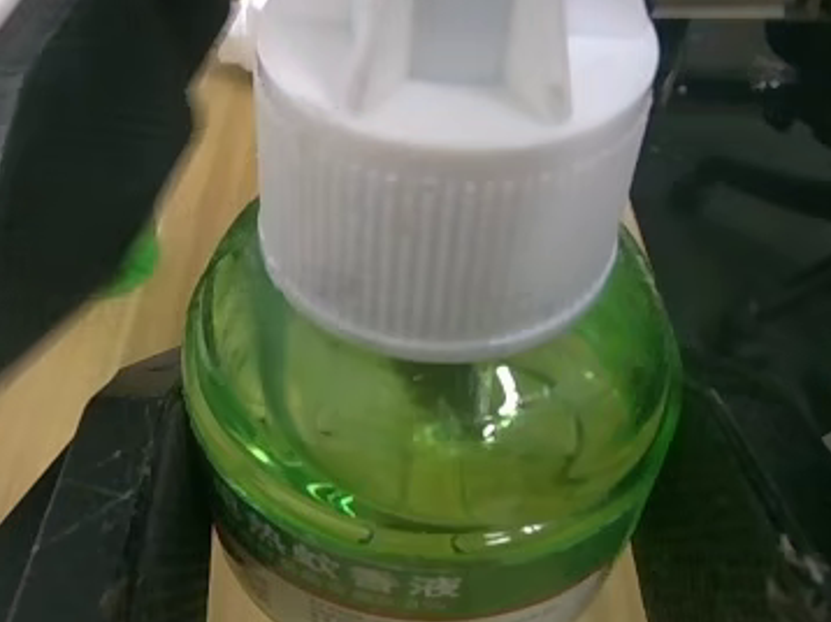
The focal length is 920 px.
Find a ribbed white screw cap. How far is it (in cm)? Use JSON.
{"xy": [460, 49], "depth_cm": 5.5}
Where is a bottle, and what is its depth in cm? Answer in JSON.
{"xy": [435, 360], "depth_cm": 6.1}
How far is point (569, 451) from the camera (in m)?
0.066
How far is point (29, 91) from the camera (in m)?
0.077
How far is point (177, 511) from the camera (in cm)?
6.9
